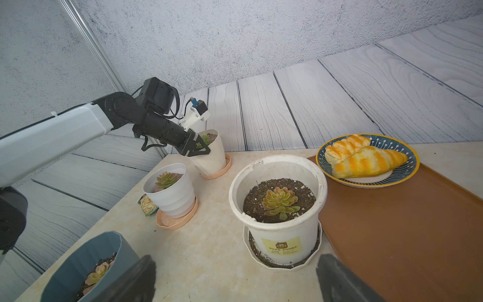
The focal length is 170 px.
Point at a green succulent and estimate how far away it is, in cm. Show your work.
Pixel: (280, 198)
Edges: (264, 207), (297, 198)
Apparent size = √((297 − 264)² + (207 − 198)²) = 34 px
Actual size ≈ 6.0 cm
Distance from the camera = focal length × actual size ÷ apparent size = 170 × 6.0 ÷ 34 = 30.0 cm
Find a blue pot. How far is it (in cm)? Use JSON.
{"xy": [68, 279], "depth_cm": 33.8}
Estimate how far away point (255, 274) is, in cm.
32.6
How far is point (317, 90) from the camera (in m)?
0.487
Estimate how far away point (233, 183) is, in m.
0.328
